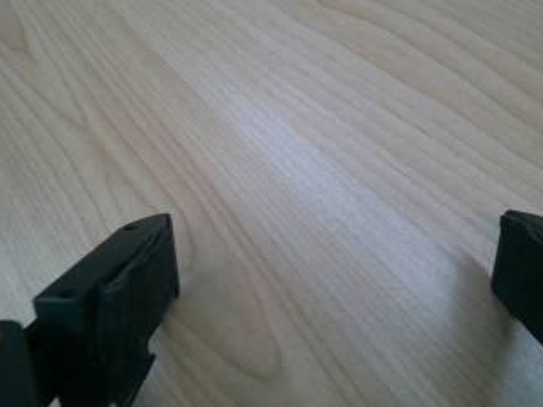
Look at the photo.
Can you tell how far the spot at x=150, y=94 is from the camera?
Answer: Close to 5.4 in.
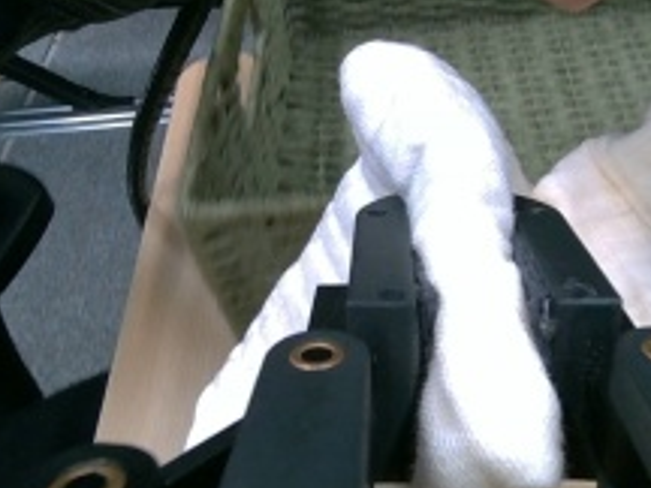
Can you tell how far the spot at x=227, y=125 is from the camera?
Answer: Close to 11.4 in.
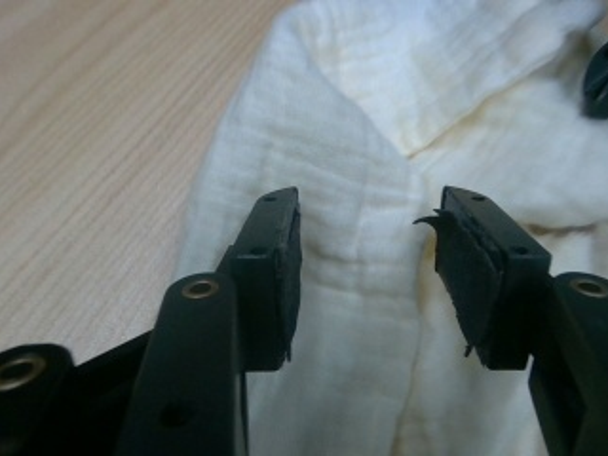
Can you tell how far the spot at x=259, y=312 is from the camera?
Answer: Close to 2.8 in.
